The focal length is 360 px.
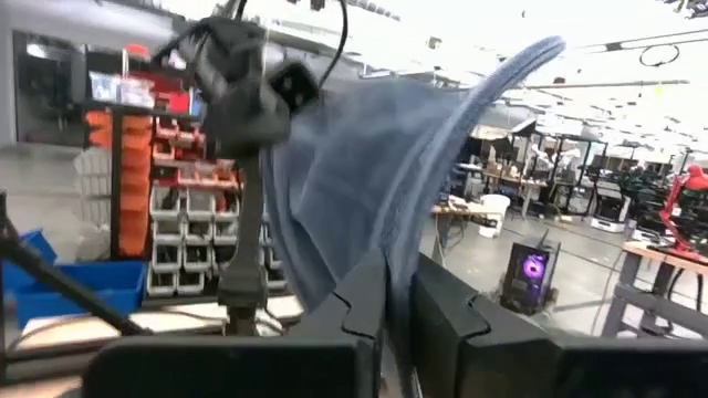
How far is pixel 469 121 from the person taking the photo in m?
0.089

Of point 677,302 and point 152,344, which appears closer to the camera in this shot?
point 152,344

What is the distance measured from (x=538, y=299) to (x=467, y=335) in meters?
2.892

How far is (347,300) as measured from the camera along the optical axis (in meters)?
0.070

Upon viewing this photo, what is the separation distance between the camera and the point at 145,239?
2437 mm

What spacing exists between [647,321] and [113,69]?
5447 millimetres

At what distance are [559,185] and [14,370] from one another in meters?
5.834

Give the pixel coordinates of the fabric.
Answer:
[365, 189]

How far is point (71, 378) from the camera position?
1.825 feet

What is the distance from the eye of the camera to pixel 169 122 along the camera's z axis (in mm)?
2050

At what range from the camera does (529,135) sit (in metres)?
5.177

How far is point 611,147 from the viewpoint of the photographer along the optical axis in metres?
4.891

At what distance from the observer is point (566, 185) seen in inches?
202.89

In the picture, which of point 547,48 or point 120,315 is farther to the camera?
point 120,315

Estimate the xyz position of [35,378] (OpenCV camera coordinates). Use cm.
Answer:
(-49.1, 27.3, 54.0)

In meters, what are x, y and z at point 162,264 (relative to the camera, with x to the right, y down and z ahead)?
(-1.168, 0.383, 2.129)

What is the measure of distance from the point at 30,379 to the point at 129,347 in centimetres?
73.8

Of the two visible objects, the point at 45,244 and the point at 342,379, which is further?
the point at 45,244
